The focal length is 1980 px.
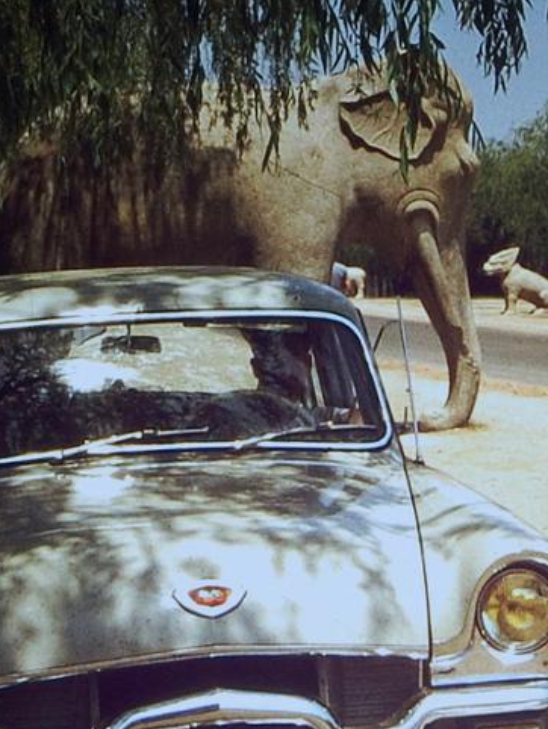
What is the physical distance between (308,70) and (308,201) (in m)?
9.48

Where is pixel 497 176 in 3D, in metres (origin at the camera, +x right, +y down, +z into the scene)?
(7.92, -6.68, 70.45)

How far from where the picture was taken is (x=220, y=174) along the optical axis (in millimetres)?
16195

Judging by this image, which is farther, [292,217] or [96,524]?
[292,217]

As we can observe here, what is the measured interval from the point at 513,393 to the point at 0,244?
341 inches

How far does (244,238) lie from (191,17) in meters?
9.66

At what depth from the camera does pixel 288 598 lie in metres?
4.49

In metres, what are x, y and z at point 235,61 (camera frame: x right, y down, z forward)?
(-0.19, -1.47, 9.63)

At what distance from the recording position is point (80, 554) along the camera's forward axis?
4631 mm

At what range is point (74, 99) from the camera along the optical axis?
7913 millimetres

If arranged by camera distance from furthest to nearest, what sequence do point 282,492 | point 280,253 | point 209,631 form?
point 280,253 → point 282,492 → point 209,631

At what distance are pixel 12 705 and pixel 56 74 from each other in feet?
11.5

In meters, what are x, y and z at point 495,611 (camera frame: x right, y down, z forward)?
(0.52, 0.58, 4.63)

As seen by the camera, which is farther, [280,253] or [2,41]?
[280,253]

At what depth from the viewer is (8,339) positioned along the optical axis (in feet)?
19.8

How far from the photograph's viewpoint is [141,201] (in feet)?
53.0

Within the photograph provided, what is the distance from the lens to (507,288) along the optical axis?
5509 centimetres

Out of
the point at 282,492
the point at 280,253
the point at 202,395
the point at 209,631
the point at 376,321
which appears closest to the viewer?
the point at 209,631

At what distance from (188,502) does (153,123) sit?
6915 millimetres

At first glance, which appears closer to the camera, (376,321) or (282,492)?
(282,492)

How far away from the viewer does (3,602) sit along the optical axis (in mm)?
4481

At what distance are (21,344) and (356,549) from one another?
175cm

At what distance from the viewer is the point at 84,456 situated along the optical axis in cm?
562
